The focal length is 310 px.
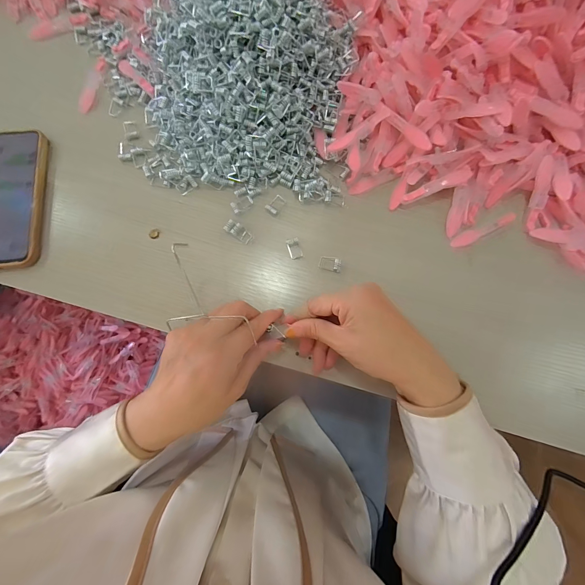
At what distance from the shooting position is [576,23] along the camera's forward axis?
29.5 centimetres

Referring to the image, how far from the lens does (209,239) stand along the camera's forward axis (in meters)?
0.328

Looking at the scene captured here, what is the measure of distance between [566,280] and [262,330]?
327mm

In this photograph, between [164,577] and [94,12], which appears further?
[94,12]

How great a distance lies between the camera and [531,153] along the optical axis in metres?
0.323

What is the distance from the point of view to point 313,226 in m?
0.335

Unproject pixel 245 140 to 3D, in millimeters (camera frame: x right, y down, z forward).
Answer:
(-50, -163, 322)

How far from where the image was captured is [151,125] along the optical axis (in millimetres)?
349

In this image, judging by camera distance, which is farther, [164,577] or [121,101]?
[121,101]

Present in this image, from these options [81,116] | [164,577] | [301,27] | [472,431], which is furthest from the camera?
[81,116]

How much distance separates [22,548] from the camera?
7.72 inches

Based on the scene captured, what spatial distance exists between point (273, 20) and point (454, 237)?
0.294 metres

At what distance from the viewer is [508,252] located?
0.330m

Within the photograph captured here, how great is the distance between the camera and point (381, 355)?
0.238m

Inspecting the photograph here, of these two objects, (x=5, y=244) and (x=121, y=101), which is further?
(x=121, y=101)

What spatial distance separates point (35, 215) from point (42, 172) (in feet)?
0.183

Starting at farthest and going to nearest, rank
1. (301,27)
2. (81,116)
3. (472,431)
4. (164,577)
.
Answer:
1. (81,116)
2. (301,27)
3. (472,431)
4. (164,577)

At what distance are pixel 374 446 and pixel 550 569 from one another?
0.246 meters

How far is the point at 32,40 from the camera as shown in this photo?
1.231 ft

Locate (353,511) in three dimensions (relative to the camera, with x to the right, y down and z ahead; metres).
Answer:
(0.081, 0.288, 0.415)

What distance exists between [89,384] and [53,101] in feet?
2.052

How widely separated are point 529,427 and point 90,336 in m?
0.864

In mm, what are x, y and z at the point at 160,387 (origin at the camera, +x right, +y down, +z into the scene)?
(-109, 78, 257)
